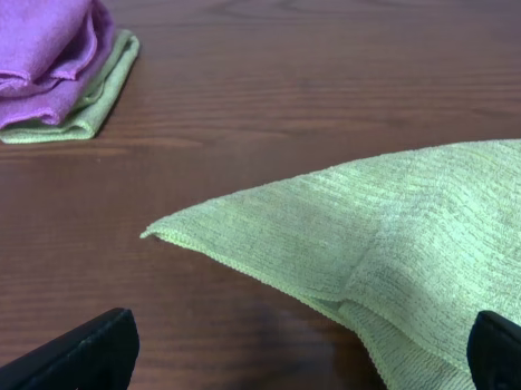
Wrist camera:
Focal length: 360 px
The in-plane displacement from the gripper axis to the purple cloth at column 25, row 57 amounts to 19.8 cm left and 5.2 cm up.
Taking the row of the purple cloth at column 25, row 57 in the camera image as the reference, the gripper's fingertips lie below it.
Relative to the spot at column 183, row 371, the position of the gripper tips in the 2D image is higher.
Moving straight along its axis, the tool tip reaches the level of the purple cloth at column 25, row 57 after 20.7 cm.
